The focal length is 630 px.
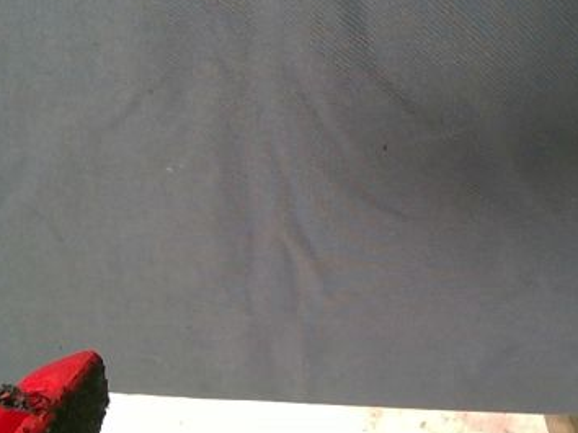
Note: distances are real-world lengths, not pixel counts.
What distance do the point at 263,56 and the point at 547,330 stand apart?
15.4cm

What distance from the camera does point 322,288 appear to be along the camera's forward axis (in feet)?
0.789

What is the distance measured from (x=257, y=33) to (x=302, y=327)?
0.120m

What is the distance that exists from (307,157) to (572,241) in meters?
0.099

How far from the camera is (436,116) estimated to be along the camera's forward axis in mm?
195

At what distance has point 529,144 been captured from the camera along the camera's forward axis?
196mm

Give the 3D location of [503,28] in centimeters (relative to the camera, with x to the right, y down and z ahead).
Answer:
(6.3, -5.5, 17.6)

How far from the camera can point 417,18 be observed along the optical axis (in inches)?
7.00

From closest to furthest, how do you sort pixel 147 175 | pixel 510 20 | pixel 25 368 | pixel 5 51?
pixel 510 20
pixel 5 51
pixel 147 175
pixel 25 368

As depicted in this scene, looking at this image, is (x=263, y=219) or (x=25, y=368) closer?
(x=263, y=219)

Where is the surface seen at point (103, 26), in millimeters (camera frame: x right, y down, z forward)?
(-54, -56, 189)

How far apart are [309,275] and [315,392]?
0.222ft

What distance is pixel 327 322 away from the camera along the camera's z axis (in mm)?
251

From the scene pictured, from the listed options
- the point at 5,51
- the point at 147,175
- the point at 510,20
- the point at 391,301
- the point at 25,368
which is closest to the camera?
the point at 510,20

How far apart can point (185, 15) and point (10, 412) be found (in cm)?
13.3

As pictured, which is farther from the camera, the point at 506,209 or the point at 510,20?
the point at 506,209

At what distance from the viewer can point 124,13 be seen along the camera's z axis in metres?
0.186

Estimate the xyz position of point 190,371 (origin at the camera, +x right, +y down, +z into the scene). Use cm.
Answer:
(-4.1, 6.6, 27.5)

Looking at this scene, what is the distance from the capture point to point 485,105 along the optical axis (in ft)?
0.625

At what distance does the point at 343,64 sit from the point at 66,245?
0.124 metres

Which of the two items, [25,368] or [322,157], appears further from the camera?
[25,368]

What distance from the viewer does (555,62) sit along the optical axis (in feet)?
0.590

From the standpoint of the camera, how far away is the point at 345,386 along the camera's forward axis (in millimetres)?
273
